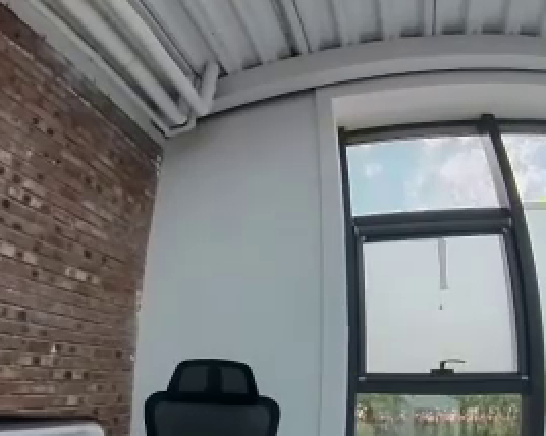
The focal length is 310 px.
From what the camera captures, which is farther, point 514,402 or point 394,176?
point 394,176

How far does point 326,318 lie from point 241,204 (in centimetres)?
75.7

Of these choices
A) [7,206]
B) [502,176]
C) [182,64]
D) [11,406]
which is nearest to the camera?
[11,406]

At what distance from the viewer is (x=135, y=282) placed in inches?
62.31

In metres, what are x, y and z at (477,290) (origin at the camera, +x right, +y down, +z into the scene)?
(1.032, 0.304, 1.377)

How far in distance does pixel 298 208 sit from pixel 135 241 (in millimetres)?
917

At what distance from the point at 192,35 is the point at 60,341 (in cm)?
178.1

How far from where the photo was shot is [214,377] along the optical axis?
1027mm

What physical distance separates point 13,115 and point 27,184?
30.2 cm

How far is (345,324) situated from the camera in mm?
1229

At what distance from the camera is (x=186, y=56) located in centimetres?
185.7

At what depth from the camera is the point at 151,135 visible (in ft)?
6.393

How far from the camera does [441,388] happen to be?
3.964 ft

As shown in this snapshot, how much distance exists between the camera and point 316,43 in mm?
1821

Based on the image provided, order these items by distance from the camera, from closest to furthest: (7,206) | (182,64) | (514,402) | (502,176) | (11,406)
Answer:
(11,406)
(7,206)
(514,402)
(502,176)
(182,64)

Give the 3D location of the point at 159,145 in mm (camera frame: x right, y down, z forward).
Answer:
(-734, -504, 2019)

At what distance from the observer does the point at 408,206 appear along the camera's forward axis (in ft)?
5.550

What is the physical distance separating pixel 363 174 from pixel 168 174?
1.204 metres

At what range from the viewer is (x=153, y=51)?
1387 mm

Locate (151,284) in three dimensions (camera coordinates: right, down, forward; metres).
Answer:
(-0.684, 0.351, 1.622)

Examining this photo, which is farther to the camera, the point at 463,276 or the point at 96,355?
the point at 463,276

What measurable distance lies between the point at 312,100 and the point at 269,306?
122.0cm

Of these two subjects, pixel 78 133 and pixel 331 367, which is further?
pixel 78 133
